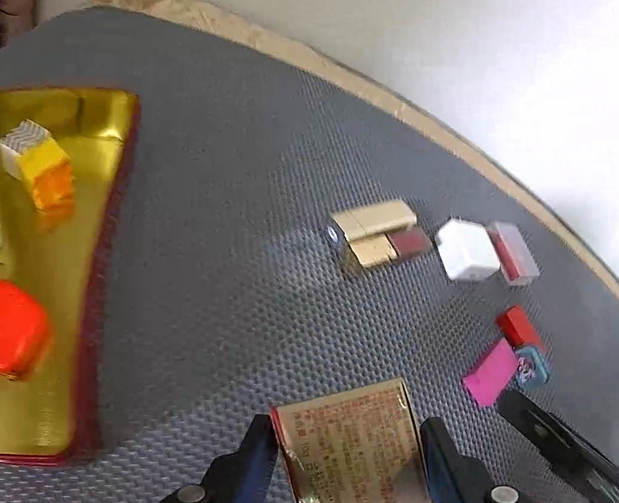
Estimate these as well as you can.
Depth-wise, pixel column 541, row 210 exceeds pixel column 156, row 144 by 209mm.
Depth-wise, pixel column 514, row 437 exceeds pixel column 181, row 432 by 73mm.
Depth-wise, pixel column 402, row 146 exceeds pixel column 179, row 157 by 126mm.
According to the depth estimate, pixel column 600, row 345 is 376mm from the camera.
